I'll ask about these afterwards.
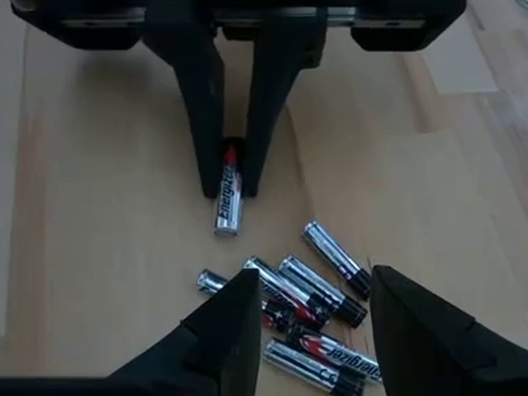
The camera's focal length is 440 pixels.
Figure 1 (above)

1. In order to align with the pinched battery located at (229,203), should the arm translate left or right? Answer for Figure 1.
Left!
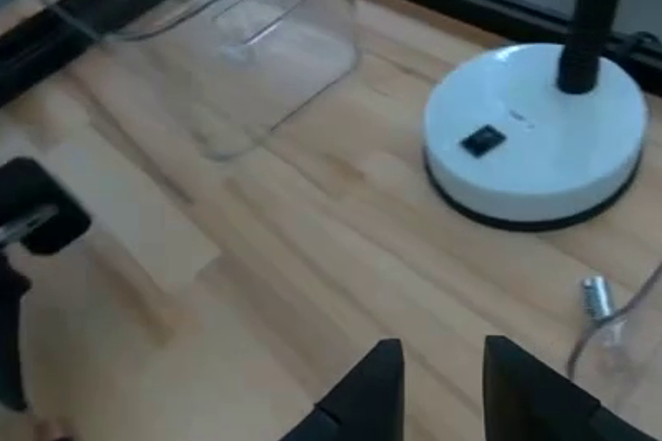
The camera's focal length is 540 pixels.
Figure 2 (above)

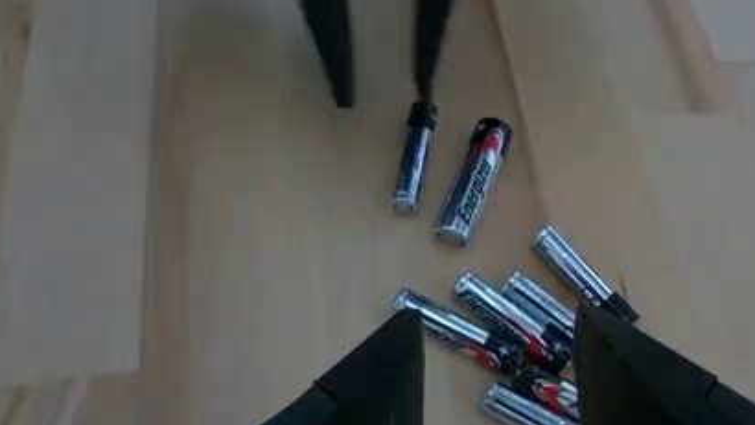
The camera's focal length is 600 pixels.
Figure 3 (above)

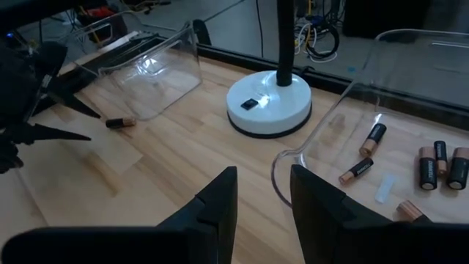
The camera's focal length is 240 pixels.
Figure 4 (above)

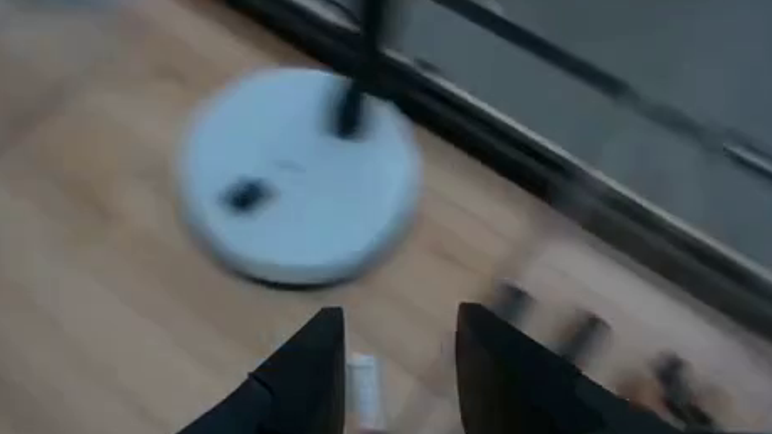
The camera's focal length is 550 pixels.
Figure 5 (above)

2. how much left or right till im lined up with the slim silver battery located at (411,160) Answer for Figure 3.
About 17 mm left, I think.
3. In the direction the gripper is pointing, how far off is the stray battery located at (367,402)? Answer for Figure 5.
I'd say 122 mm.
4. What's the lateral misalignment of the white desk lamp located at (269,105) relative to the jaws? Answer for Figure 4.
Around 35 mm right.
